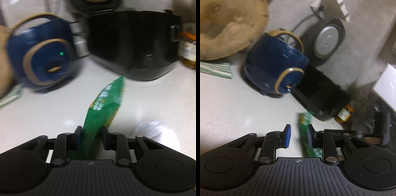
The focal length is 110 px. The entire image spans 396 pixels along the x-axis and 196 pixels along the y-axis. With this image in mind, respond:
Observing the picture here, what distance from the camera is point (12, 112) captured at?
0.920 feet

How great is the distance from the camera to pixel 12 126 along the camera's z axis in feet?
0.776

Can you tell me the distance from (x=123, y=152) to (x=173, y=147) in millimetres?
133

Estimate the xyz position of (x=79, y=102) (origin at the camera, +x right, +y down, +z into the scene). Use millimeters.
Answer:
(-41, 10, 254)

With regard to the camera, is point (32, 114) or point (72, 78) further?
point (72, 78)

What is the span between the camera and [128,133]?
17.5 centimetres

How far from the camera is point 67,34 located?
0.825ft

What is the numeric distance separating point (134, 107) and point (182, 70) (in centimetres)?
22.8

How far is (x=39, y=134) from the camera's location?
0.204 meters

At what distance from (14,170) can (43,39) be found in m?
0.246

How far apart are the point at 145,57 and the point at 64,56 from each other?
0.598 feet

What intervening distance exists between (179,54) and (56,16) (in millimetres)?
370

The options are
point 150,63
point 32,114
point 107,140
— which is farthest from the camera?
point 32,114

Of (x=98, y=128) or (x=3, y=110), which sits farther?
(x=3, y=110)

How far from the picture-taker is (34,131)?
0.694ft

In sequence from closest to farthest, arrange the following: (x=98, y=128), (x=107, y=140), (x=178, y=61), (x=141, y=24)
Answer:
(x=107, y=140)
(x=98, y=128)
(x=141, y=24)
(x=178, y=61)

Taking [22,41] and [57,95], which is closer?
[22,41]

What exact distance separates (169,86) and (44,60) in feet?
0.988

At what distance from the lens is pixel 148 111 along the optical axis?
7.86 inches

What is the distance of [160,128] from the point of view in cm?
16.6

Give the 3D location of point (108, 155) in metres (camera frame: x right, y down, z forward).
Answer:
(0.015, 0.078, 0.137)

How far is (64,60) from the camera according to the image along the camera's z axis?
9.91 inches

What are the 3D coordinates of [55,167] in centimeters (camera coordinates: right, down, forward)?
(-2.3, 3.9, 5.0)
